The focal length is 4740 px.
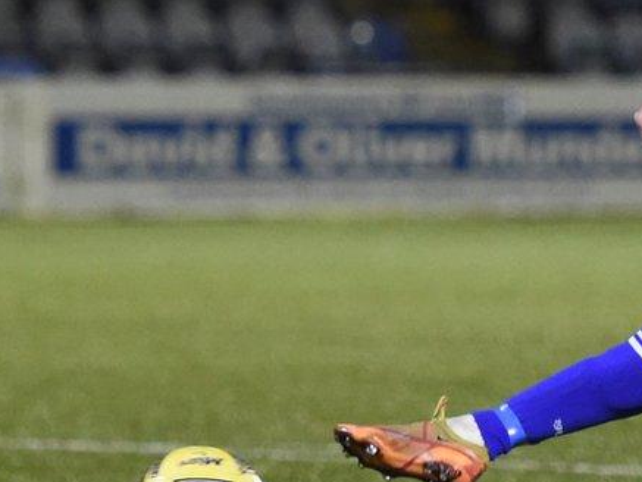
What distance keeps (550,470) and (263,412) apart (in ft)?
8.62

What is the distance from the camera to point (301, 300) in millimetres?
24638

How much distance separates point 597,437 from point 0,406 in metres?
2.43

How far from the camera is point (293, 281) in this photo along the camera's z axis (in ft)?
88.0

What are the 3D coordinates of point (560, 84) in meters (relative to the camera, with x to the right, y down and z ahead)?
(1.93, -1.26, 38.14)

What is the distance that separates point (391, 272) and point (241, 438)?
12.9 m

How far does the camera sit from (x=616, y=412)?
9.79 m

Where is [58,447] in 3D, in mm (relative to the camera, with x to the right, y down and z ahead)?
(-818, 642, 14772)

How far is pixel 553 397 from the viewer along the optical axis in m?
9.73

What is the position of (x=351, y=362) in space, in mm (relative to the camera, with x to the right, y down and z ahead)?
(126, 494, 19303)

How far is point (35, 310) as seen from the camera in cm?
2361

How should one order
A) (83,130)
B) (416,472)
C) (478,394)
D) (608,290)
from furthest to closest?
(83,130) > (608,290) > (478,394) > (416,472)

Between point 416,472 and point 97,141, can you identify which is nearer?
point 416,472

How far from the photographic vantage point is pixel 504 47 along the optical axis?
151 ft

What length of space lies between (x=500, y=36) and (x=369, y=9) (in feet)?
5.77

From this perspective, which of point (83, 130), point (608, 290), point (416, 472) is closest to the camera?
point (416, 472)

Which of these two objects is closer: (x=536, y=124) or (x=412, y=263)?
(x=412, y=263)

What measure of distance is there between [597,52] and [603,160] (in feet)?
14.4

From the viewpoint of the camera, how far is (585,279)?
27097mm

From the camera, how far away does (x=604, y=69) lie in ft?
140

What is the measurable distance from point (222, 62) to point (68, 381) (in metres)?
24.4

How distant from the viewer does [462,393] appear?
1740 centimetres

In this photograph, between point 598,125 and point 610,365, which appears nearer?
point 610,365
